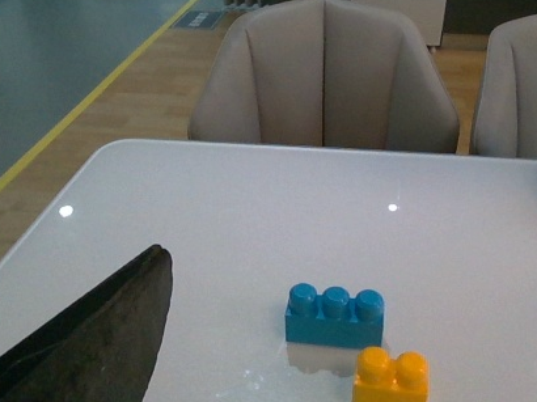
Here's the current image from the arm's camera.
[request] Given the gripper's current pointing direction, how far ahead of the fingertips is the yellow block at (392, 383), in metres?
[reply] Measured along the approach axis, the fingertips are short of the yellow block at (392, 383) by 0.205 meters.
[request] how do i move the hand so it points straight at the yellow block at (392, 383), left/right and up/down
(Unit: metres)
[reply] Relative to where the gripper currently aims, the yellow block at (392, 383) lies 0.039 meters right and 0.312 meters down.
